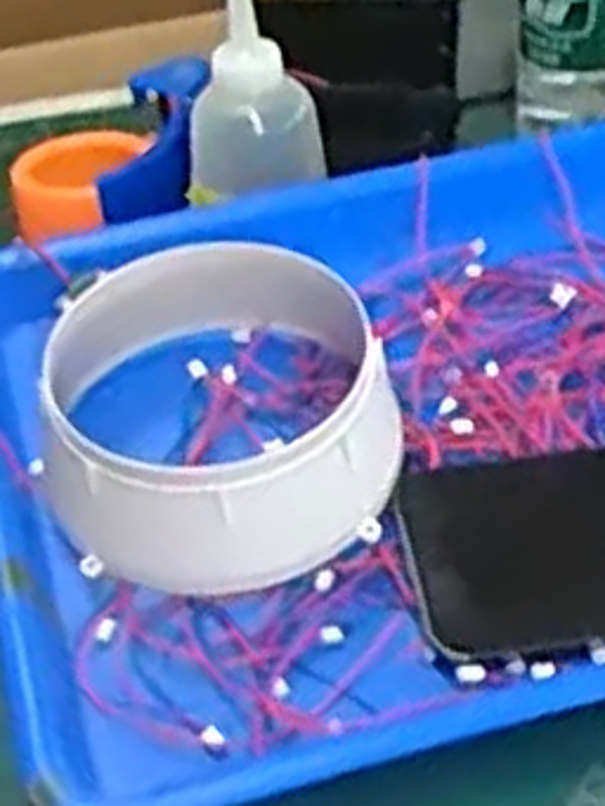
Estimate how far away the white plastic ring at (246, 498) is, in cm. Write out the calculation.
Endpoints: (40, 419), (402, 419)
Physical size ~ 12.7 cm
Apparent size = 402 - 40 = 362 px
Focal length ~ 1550 px
Depth = focal length * physical size / apparent size = 1550 * 12.7 / 362 = 54.4 cm
